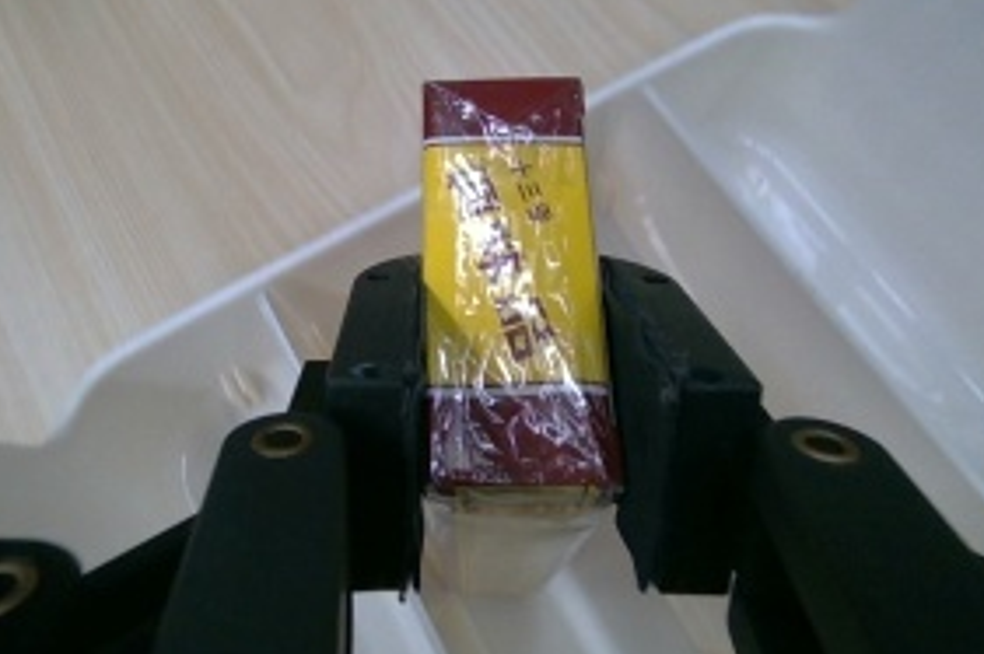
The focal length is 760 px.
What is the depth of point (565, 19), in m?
0.276
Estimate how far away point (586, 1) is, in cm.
27.8
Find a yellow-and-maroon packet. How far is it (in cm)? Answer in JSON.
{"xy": [516, 302], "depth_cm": 8.9}
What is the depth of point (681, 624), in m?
0.195
